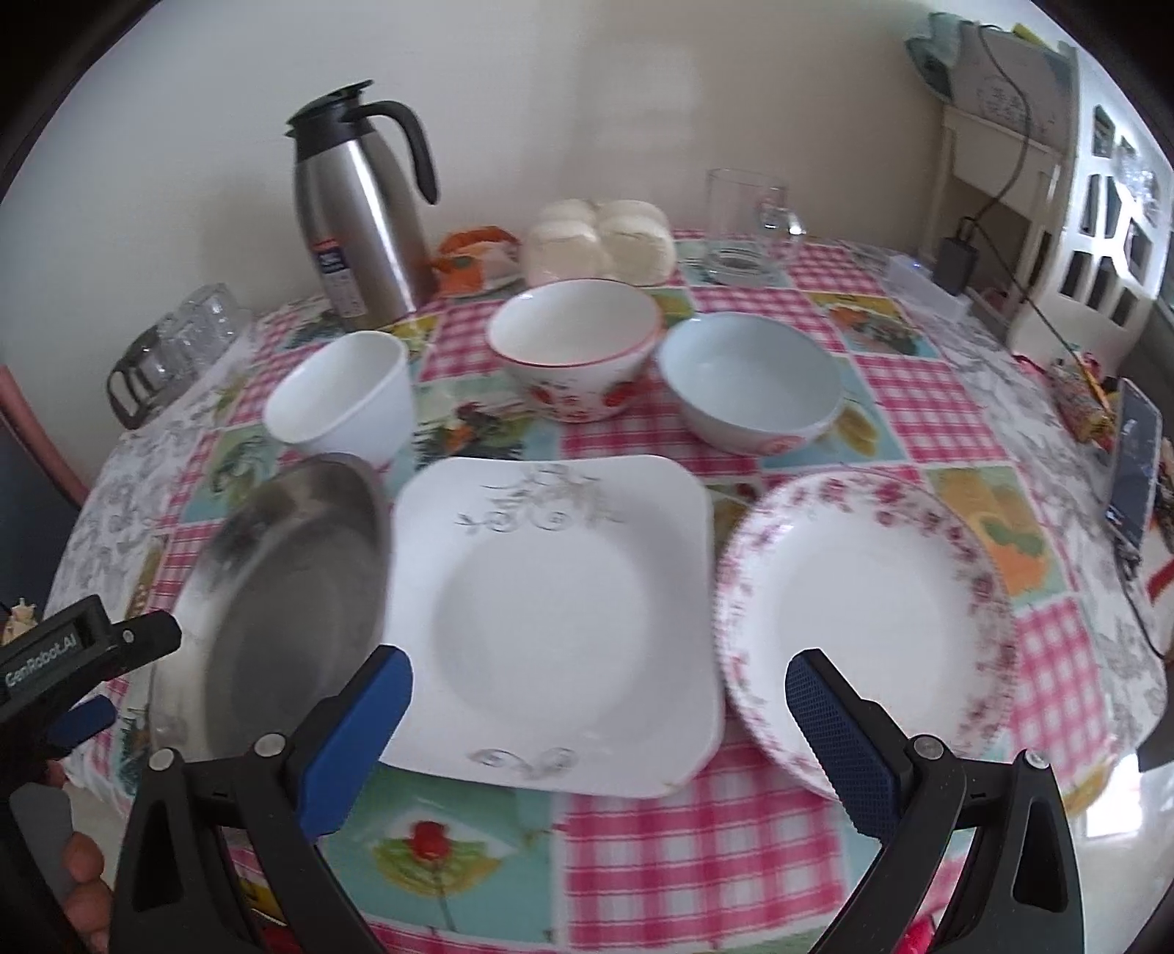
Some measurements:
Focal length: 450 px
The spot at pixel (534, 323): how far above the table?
41 millimetres
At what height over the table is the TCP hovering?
82 millimetres
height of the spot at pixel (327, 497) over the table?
31 millimetres
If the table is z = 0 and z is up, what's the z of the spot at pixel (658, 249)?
43 millimetres
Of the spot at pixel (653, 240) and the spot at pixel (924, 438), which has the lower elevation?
The spot at pixel (924, 438)
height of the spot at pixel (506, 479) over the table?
19 millimetres
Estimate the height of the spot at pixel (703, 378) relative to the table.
28 millimetres
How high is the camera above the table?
209 millimetres
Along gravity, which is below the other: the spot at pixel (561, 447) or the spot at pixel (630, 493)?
The spot at pixel (561, 447)
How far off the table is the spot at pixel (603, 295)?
52 millimetres
